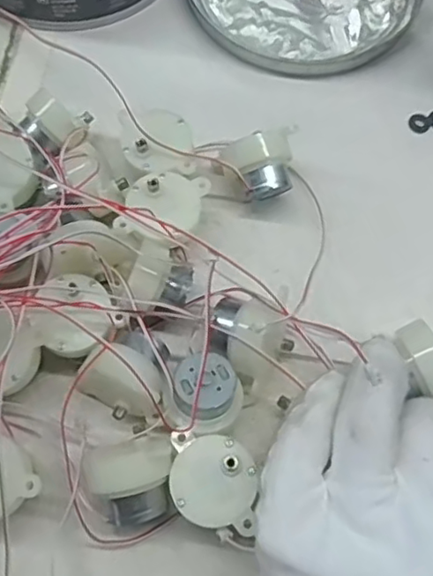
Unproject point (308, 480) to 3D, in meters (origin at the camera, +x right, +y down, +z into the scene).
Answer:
(0.030, 0.062, 0.207)

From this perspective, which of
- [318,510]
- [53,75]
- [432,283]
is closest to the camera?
[318,510]

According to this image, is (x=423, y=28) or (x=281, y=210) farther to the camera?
(x=423, y=28)

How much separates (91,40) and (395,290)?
0.661ft

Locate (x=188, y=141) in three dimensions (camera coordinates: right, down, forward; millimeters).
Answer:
(-12, -67, 283)

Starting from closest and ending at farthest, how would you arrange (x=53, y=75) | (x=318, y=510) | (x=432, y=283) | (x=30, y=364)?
(x=318, y=510), (x=30, y=364), (x=432, y=283), (x=53, y=75)

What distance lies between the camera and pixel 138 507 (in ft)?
0.773

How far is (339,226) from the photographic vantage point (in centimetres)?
29.5

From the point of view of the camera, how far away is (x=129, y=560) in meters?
0.248

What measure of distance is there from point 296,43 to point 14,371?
0.219m

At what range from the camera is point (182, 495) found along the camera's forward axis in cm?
23.2

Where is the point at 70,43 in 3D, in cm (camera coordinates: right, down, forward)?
(-7.5, -12.8, 32.4)

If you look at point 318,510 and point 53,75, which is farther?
point 53,75

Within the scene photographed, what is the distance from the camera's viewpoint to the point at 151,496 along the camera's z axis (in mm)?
236

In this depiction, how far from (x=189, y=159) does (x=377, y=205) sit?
0.094 meters

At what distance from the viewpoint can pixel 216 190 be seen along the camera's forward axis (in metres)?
0.299

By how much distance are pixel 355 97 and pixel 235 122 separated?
6.3 centimetres

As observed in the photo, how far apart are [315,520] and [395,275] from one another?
0.421ft

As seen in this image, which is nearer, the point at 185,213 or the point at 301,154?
the point at 185,213

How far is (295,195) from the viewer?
300mm

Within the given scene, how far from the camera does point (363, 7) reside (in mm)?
339

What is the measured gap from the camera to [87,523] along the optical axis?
23.5 cm

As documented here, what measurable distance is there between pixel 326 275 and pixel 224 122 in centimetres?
9.4
